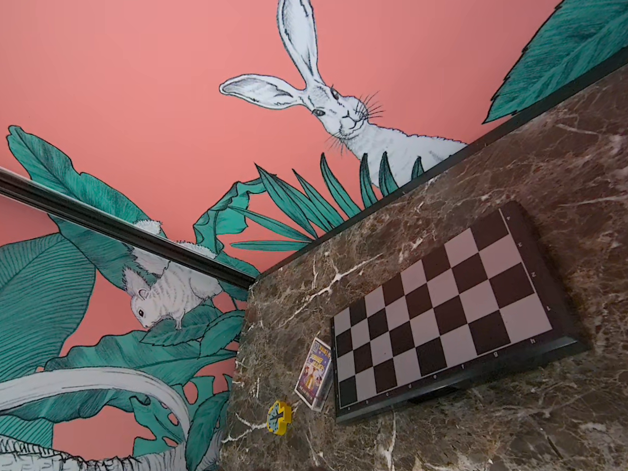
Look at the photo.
Looking at the point at (x=174, y=395) and the point at (x=264, y=429), the camera sits closer to the point at (x=264, y=429).
Along the camera's viewing axis, the point at (x=234, y=147) is 579 millimetres out.
As for the point at (x=180, y=124) and the point at (x=555, y=159), the farther away is the point at (x=180, y=124).
The point at (x=180, y=124) and the point at (x=605, y=35) sit about 523 millimetres from each other.
In this image, the depth of the point at (x=605, y=35) is roughly 400 millimetres.
Along the camera's viewing axis, the point at (x=52, y=424) is 586 millimetres out.
The vector from the point at (x=555, y=159) to the point at (x=264, y=429) has a length of 564 millimetres.
